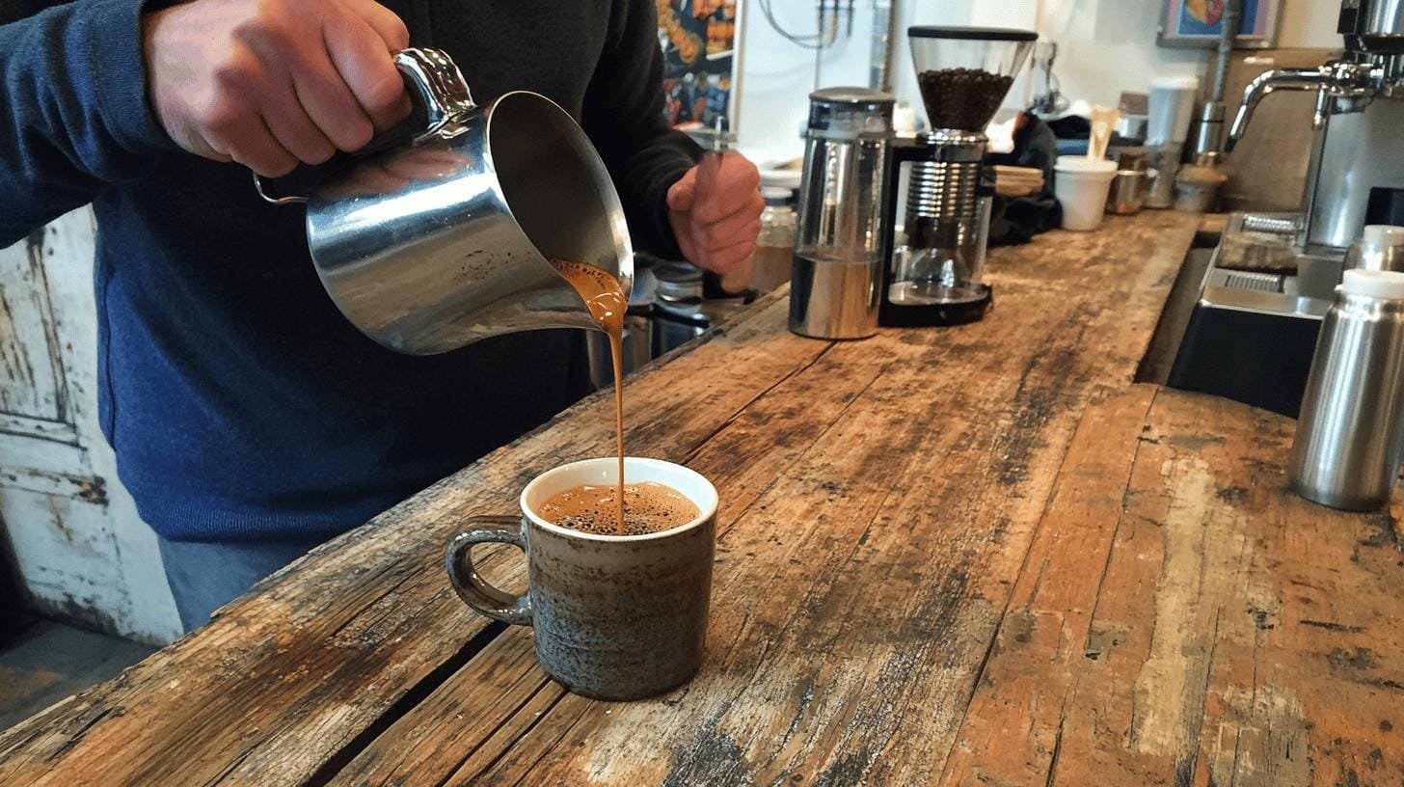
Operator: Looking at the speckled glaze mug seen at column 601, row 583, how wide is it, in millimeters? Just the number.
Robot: 123
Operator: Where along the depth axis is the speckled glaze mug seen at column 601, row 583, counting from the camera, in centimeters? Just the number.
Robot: 68.0
